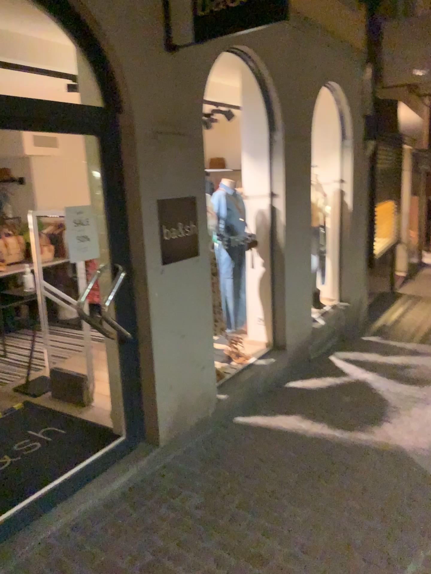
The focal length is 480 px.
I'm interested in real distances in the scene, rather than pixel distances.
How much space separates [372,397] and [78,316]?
8.44 ft

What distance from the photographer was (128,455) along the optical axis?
116 inches

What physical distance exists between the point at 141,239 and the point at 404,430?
238cm

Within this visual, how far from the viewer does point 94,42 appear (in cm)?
250

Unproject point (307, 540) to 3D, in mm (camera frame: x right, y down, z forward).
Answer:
(456, 1274, 2346)

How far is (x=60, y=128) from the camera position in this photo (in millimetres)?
2393

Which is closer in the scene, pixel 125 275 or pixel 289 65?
pixel 125 275

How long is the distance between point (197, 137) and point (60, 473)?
223 centimetres

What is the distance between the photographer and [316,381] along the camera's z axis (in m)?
4.51

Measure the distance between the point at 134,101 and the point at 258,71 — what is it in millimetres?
1693

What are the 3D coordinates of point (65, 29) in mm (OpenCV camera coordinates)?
(-757, -1276, 2426)

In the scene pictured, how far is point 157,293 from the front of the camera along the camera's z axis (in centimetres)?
295

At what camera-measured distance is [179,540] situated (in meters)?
2.34

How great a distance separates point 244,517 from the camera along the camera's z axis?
252 cm

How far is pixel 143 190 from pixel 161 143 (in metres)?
0.33

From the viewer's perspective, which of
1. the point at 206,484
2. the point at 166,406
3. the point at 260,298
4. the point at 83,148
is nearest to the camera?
the point at 83,148

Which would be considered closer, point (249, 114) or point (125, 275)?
point (125, 275)

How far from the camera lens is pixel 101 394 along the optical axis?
372 cm

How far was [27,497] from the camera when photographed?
8.23 feet

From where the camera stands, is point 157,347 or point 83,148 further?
point 157,347

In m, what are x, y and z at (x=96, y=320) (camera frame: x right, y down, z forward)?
(-0.80, 0.27, 3.23)

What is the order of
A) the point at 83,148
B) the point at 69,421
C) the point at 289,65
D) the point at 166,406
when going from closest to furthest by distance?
the point at 83,148
the point at 166,406
the point at 69,421
the point at 289,65

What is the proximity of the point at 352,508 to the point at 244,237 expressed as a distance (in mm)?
2339
